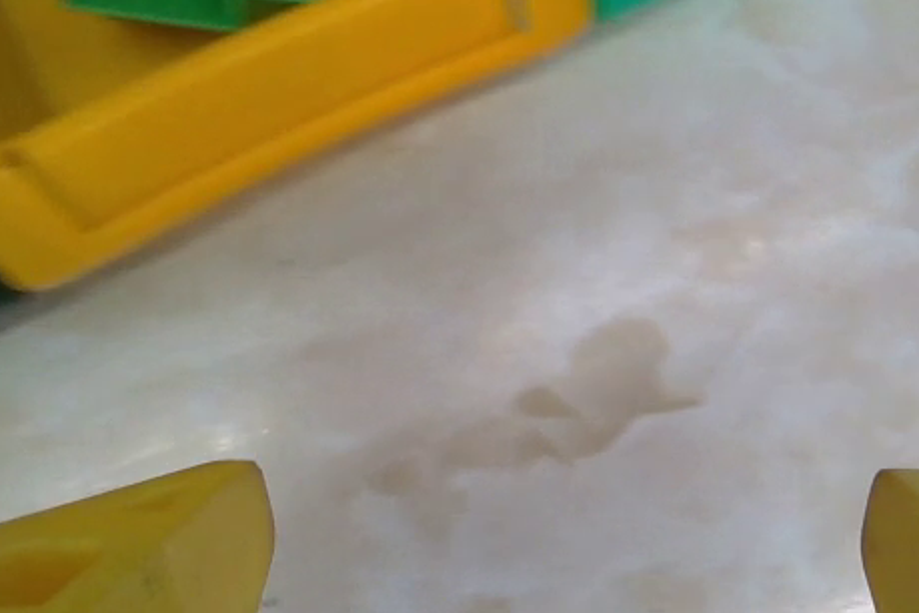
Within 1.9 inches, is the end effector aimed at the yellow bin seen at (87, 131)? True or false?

false

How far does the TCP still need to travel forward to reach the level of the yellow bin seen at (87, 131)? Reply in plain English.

The axial distance from the jaws to the yellow bin seen at (87, 131) is 5.4 centimetres.

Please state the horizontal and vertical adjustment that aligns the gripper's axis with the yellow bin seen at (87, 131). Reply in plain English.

In the gripper frame, pointing the fingers straight at the yellow bin seen at (87, 131) calls for a shift of 8.0 centimetres to the left and 2.8 centimetres up.

